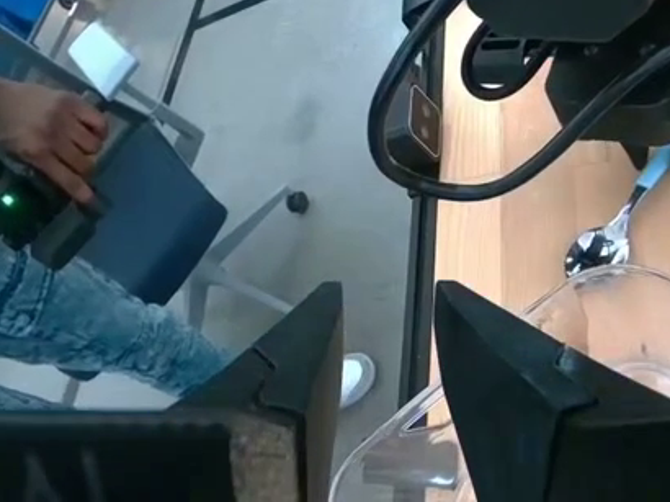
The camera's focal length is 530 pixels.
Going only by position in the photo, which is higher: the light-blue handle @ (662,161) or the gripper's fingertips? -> The light-blue handle @ (662,161).
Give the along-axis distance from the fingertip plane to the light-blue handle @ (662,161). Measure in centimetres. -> Approximately 20.0 centimetres.
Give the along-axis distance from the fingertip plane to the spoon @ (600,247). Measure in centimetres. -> Approximately 18.1 centimetres.
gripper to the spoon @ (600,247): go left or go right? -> Right.
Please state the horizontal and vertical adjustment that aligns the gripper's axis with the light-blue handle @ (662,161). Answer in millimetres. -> 179 millimetres to the right, then 24 millimetres down.
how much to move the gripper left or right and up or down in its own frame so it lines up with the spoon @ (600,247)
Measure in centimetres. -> 14.1 centimetres to the right, then 7.0 centimetres down.
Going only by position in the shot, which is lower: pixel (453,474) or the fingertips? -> Pixel (453,474).
